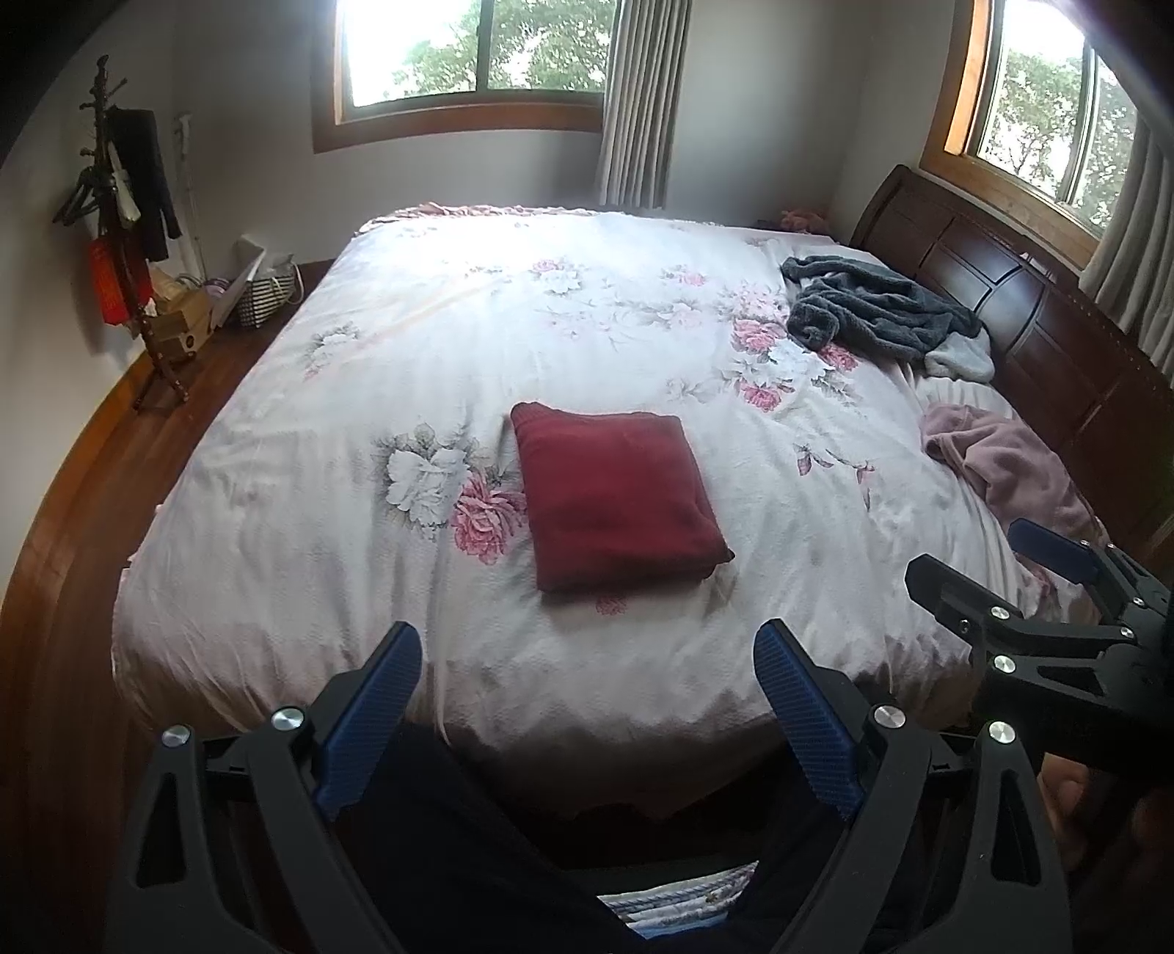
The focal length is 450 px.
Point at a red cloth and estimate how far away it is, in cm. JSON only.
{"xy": [617, 503], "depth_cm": 56.5}
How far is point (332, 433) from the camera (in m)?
0.65
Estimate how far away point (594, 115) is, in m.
1.51
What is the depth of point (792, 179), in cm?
169.5
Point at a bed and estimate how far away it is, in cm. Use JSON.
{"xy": [441, 353], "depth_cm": 83.2}
